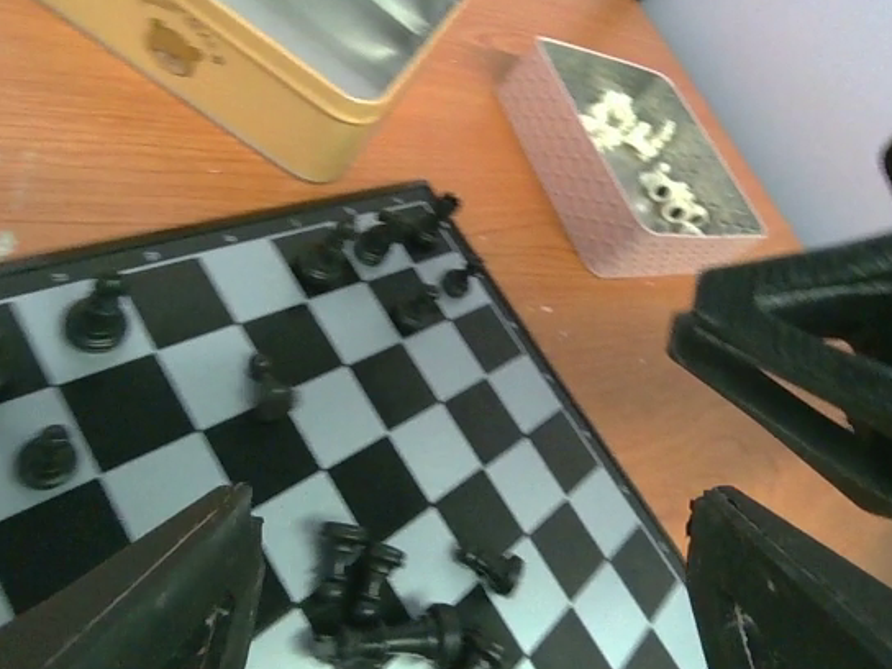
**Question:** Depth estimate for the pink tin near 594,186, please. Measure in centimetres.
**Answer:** about 40.9 centimetres

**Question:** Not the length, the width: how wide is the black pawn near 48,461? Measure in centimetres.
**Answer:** about 1.7 centimetres

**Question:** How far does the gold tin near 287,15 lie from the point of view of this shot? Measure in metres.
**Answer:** about 0.382 metres

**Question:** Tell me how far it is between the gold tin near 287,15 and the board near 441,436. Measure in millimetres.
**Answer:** about 272 millimetres

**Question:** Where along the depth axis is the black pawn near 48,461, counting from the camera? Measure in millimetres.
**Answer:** about 175 millimetres

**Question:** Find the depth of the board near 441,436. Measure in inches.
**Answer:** about 10.4 inches

